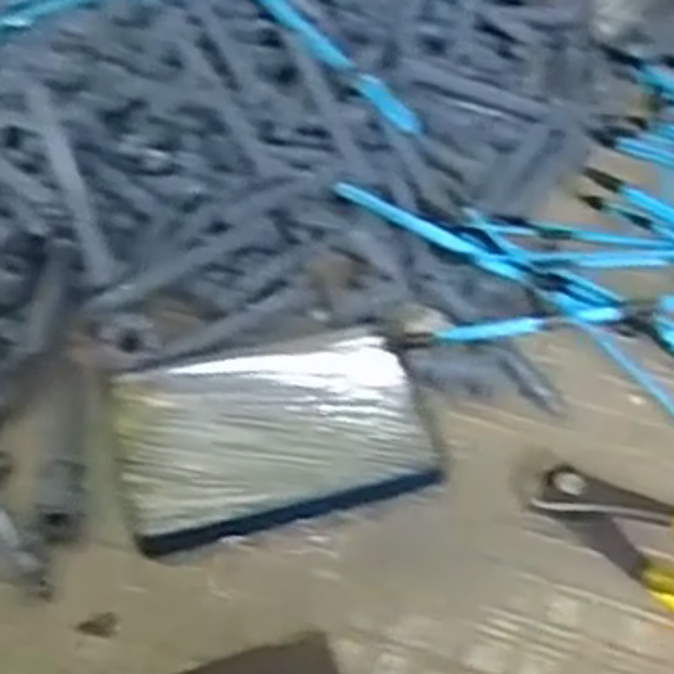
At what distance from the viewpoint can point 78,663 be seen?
0.443m

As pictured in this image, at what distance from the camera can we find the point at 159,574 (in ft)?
1.547

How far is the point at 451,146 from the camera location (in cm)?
65.0

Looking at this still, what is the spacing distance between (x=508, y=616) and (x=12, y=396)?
236 mm

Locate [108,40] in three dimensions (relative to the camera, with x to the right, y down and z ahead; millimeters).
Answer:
(-106, -140, 592)

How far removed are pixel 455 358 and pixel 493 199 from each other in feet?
0.438

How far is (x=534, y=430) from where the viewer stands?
1.698 ft

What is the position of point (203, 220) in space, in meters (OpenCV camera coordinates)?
(-0.062, -0.055, 0.588)

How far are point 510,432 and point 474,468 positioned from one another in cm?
2.8

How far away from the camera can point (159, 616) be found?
18.10 inches

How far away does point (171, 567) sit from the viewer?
0.474 m

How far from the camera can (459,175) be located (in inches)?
25.38

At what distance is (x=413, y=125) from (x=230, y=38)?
108 millimetres

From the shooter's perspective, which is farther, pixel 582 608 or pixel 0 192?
pixel 0 192

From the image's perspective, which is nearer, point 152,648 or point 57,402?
point 152,648

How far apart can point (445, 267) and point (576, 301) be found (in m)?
0.071

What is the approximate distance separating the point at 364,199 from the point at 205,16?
0.147m

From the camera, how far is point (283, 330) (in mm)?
567

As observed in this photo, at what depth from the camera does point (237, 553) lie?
18.75 inches

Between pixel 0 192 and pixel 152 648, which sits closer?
pixel 152 648

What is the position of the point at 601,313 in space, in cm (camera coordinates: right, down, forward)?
(11.8, -1.1, 53.3)
